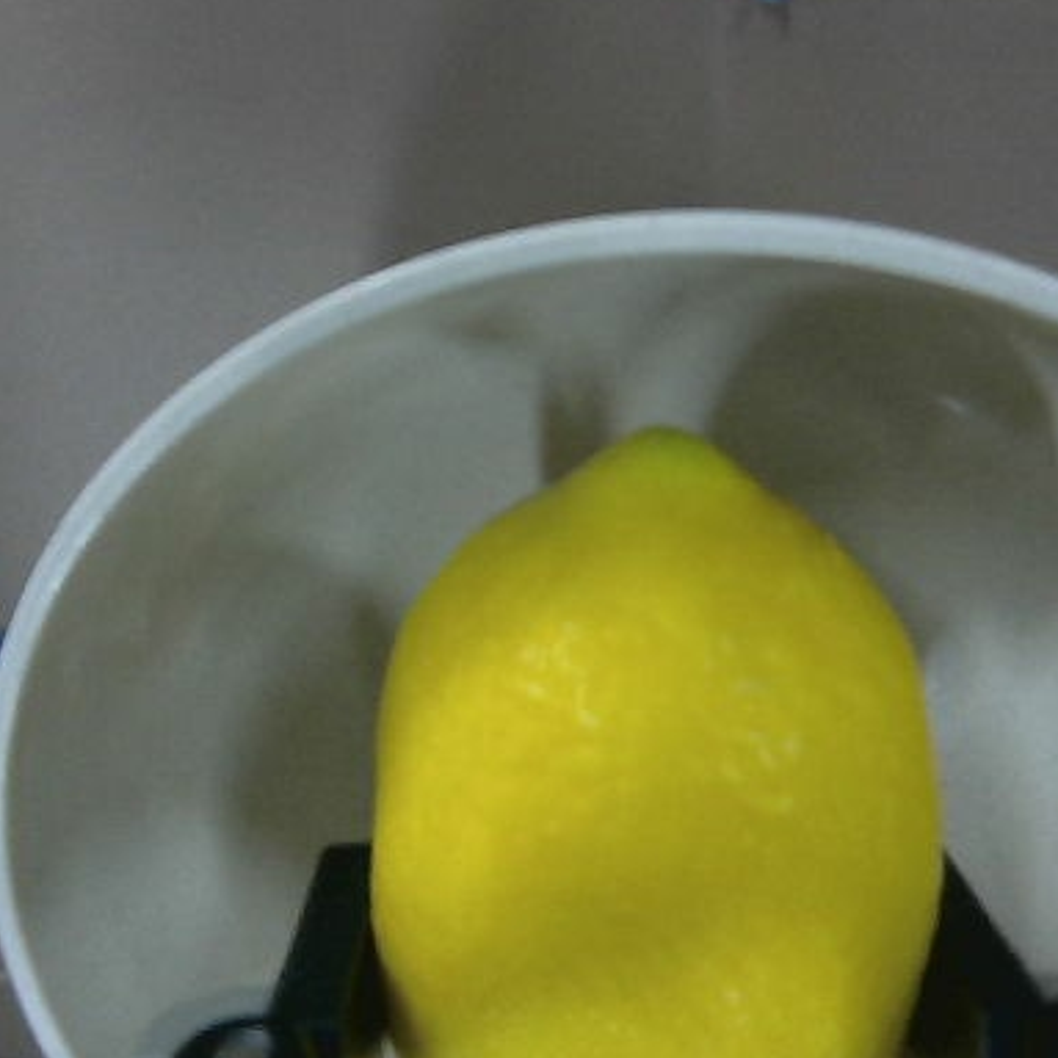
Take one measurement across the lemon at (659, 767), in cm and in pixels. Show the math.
True size ≈ 5.8 cm
Edges: (379, 767), (932, 767)
Size in pixels = 932 - 379 = 553 px
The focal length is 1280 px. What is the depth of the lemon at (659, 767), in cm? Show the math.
Distance from the camera = focal length * true size / size in pixels = 1280 * 5.8 / 553 = 13.4 cm
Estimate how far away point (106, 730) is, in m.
0.148
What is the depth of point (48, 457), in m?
0.202
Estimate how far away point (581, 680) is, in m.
0.126
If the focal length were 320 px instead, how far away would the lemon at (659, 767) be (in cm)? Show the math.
Distance from the camera = focal length * true size / size in pixels = 320 * 5.8 / 553 = 3.4 cm
